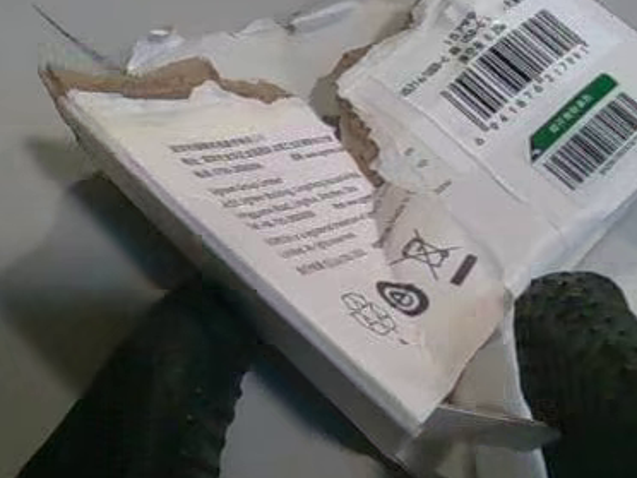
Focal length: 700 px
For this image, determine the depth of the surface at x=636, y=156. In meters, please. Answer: ~0.128 meters
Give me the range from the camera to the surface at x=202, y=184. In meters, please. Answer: ~0.098 meters
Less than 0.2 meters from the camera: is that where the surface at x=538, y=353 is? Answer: Yes
